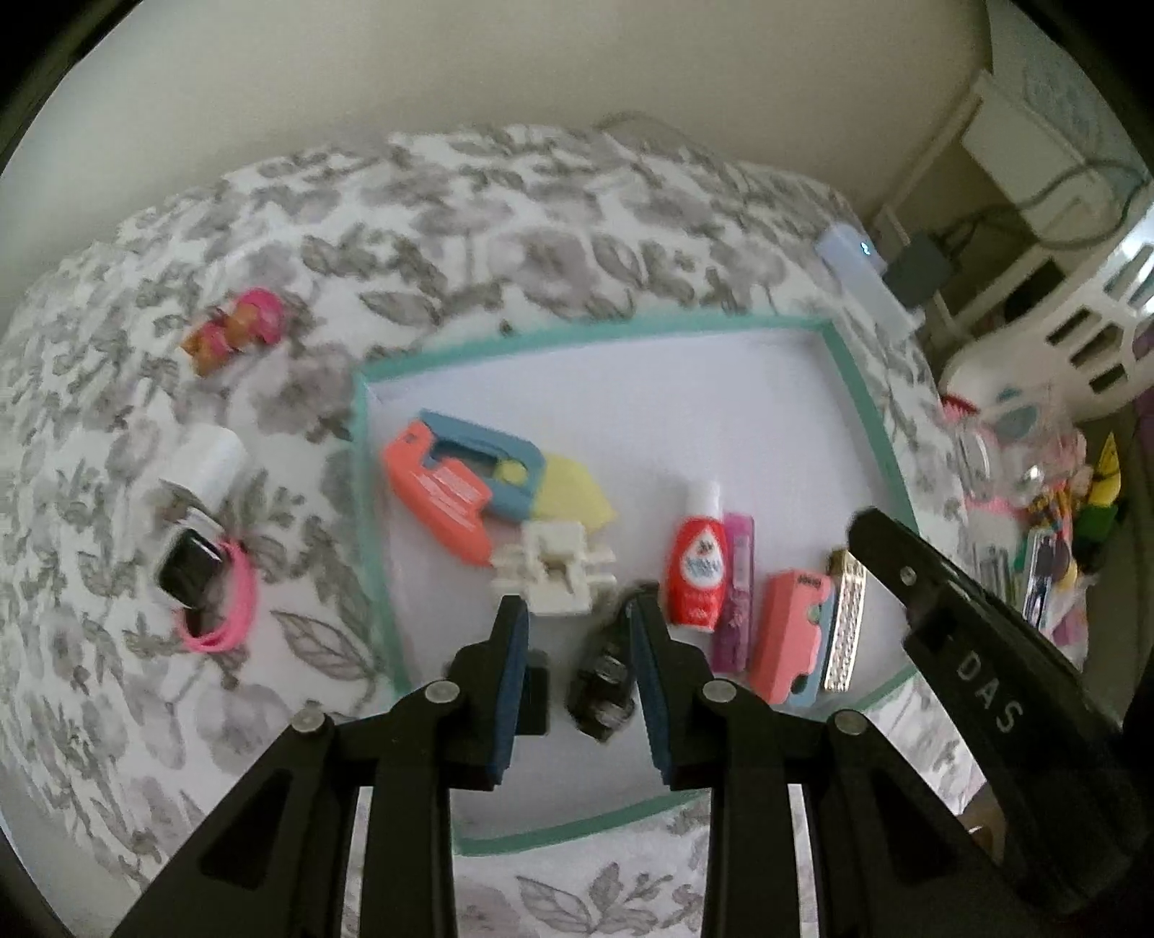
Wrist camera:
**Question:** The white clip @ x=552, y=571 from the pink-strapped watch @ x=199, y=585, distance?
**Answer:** 7.2 in

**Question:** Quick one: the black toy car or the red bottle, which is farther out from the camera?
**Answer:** the red bottle

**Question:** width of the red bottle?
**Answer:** 1.1 in

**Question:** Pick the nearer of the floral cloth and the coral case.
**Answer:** the coral case

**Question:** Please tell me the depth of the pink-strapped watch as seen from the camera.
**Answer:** 6.3 in

